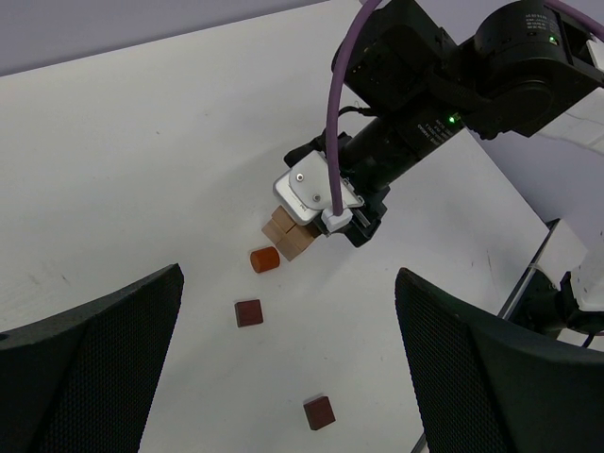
nearer the camera, the point at (142, 266) or the point at (51, 394) = the point at (51, 394)
camera-to-point at (398, 123) distance = 30.7 cm
lens-to-point at (532, 126) distance = 27.5 cm
